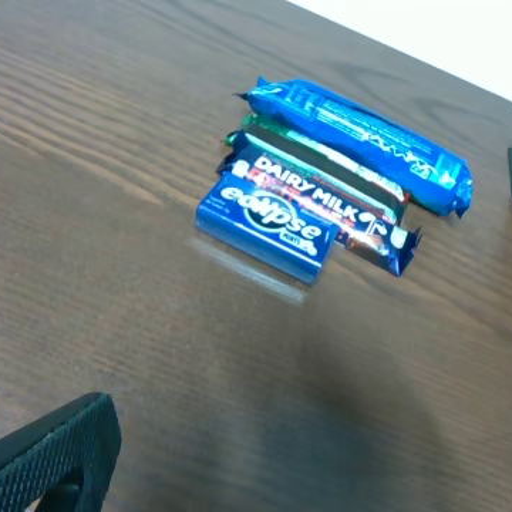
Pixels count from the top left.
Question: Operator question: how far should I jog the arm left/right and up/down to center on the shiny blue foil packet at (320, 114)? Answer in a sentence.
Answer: Jog 0.004 m to the left and 0.018 m up.

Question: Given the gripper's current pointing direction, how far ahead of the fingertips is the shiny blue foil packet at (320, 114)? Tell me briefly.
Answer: Roughly 0.267 m ahead of the tips.

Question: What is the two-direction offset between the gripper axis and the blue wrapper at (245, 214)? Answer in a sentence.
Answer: Aligning the claw with the blue wrapper at (245, 214) in the gripper frame takes 0.046 m to the left and 0.023 m down.

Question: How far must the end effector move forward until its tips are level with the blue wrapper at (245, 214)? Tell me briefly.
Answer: 0.179 m in the pointing direction.

